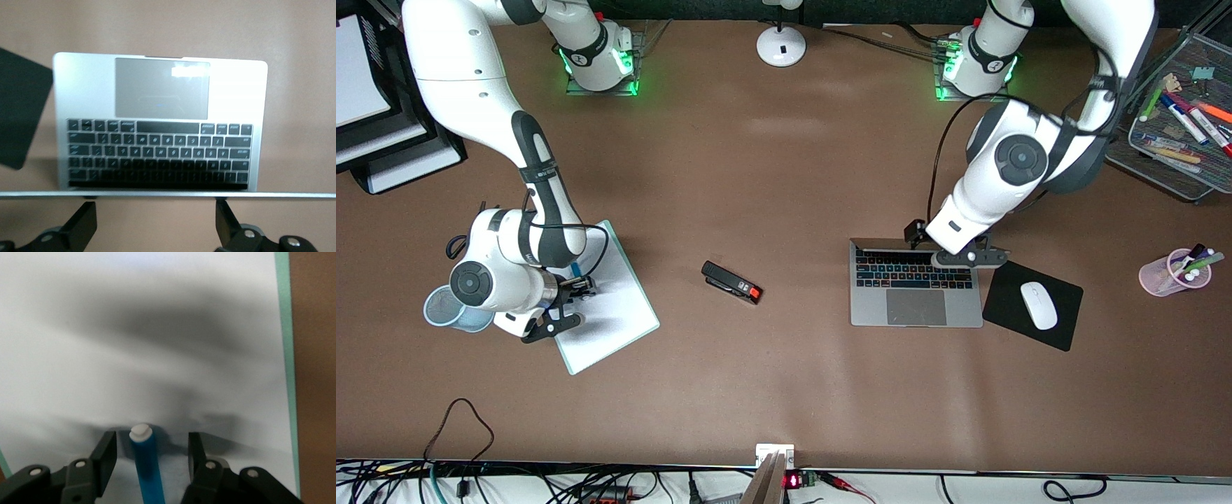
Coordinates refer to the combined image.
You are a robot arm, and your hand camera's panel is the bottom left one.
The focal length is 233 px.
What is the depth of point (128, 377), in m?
0.150
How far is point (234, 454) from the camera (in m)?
0.160
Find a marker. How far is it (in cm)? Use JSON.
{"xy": [146, 462], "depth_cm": 15.2}
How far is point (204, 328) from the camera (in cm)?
13.8
